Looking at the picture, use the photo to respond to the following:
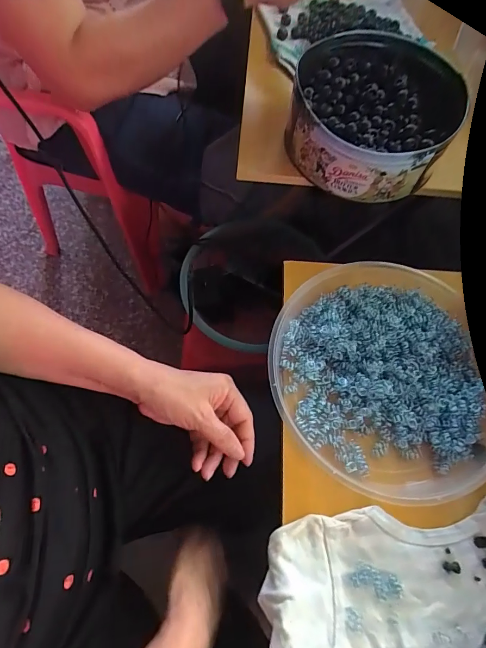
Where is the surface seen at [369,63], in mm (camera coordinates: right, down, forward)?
(156, -320, 464)

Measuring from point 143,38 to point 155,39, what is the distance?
0.015 meters

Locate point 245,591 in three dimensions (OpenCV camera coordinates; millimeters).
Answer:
(4, 459, 650)

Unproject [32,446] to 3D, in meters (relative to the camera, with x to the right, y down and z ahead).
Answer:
(-0.181, 0.106, 0.326)

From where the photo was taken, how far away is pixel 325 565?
31.8cm

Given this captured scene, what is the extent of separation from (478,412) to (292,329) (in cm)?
19.3

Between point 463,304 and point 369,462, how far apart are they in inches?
8.27

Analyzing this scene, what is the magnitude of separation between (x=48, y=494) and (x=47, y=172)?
66.4 cm

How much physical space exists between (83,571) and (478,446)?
0.376m

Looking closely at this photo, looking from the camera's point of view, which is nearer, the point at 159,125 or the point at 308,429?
the point at 308,429

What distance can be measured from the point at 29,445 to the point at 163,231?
1.734 ft

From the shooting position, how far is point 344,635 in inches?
11.79

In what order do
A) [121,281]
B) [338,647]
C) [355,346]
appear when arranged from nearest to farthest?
[338,647] < [355,346] < [121,281]

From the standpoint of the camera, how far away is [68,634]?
31.4 cm

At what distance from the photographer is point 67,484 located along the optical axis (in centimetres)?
32.7

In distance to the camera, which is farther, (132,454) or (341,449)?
(132,454)

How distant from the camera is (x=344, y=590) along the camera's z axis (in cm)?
31.4

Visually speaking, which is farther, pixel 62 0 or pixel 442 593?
pixel 62 0

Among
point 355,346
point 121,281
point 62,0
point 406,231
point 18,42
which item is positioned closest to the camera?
point 355,346

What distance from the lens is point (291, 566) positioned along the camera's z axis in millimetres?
316

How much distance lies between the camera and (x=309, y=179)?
44.7cm

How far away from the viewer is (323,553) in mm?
321

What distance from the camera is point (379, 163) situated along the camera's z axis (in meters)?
0.389
